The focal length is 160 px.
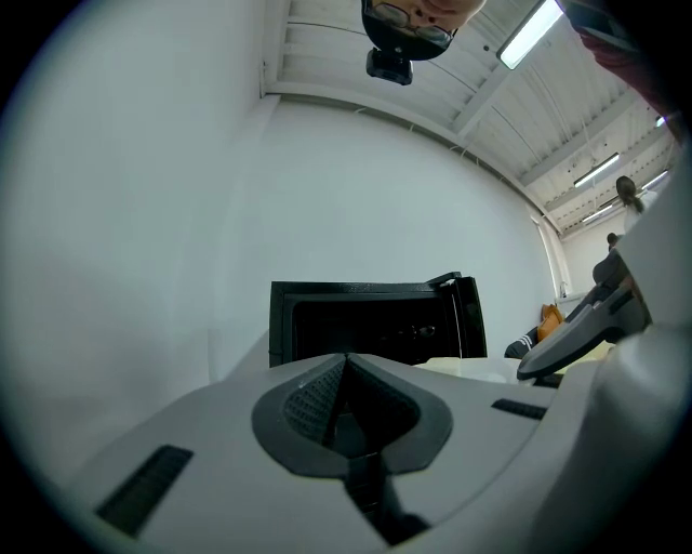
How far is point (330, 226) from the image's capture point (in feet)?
1.399
